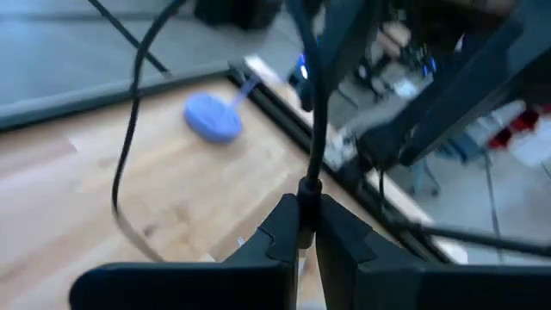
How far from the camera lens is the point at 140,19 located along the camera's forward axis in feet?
7.409

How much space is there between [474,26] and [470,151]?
2487mm

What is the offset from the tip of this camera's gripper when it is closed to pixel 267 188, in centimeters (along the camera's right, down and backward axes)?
(-2.8, 3.6, -39.4)

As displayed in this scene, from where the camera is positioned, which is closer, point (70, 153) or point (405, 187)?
point (70, 153)

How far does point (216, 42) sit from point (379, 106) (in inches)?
72.94

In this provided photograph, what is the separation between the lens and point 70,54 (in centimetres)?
164.7

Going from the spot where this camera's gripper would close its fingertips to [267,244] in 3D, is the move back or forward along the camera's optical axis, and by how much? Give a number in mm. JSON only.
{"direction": "back", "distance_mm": 44}

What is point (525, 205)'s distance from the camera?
343.6 cm

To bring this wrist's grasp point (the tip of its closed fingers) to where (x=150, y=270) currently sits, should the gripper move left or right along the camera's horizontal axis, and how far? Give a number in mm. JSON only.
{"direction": "left", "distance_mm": 26}

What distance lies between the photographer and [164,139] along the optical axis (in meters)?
0.460

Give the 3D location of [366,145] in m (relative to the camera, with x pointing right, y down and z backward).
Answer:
(0.172, -0.022, -0.539)

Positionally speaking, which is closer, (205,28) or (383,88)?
(205,28)

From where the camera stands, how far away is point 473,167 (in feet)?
11.224

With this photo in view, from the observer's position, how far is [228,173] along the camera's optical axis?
18.92 inches

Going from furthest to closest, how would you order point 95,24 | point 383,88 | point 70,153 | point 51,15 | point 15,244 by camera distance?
1. point 383,88
2. point 95,24
3. point 51,15
4. point 70,153
5. point 15,244

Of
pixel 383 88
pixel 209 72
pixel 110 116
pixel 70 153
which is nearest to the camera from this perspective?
pixel 70 153

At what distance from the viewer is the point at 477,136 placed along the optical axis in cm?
244.7

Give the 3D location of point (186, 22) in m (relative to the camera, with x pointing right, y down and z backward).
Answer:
(-0.844, -1.247, -2.570)

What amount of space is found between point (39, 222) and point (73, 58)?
1.767 meters

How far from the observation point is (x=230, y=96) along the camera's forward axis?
0.618 metres

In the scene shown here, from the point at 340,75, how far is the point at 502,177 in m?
4.659

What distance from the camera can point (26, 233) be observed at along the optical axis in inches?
11.53

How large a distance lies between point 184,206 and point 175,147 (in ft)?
0.356

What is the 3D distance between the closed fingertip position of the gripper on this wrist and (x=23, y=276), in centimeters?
32.1

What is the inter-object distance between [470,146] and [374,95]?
4.178 feet

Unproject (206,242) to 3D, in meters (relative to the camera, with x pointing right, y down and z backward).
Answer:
(-0.098, 0.117, -0.384)

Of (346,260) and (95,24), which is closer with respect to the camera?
(346,260)
